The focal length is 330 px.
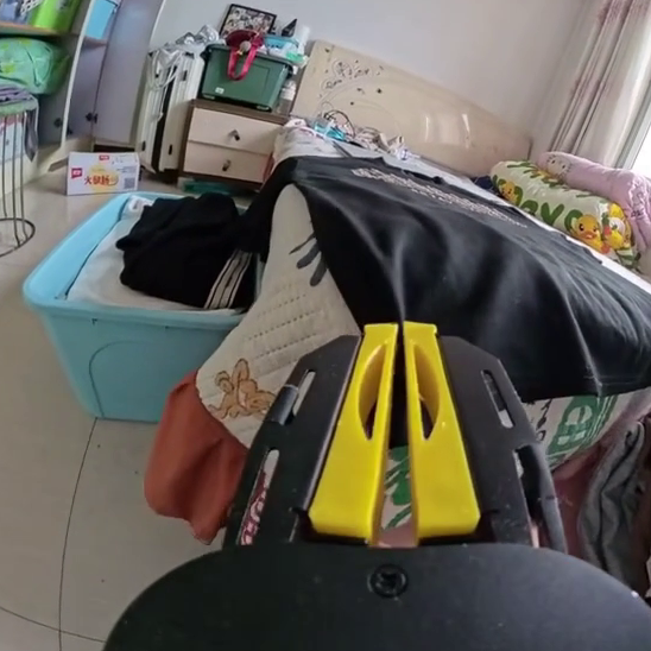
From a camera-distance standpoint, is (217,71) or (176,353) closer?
(176,353)

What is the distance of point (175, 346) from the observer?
562 mm

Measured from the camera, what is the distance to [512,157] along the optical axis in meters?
2.85

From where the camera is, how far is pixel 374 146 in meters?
2.12

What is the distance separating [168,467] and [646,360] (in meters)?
0.62

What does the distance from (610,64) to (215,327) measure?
3.73m

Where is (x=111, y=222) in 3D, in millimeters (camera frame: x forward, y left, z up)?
(863, 642, 287)

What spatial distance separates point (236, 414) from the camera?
11.84 inches

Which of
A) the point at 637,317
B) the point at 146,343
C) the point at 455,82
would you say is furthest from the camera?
the point at 455,82

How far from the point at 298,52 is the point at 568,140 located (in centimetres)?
249.9

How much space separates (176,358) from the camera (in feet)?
1.91

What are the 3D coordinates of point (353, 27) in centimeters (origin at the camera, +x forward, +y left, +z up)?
(215.9, -8.6, 251.3)

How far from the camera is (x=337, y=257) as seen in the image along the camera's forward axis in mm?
250

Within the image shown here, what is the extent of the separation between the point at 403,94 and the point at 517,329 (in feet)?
10.16

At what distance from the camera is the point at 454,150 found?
2777mm

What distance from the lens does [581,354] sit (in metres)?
0.22

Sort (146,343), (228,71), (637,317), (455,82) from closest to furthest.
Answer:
(637,317), (146,343), (228,71), (455,82)

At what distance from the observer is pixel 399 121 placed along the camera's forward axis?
2595 mm

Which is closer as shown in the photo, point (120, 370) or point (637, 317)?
point (637, 317)

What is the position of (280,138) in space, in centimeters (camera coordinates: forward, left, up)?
(186.3, 31.5, 112.6)

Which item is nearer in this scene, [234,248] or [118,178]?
[234,248]

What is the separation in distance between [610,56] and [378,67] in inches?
86.94

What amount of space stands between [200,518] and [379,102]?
3086 mm
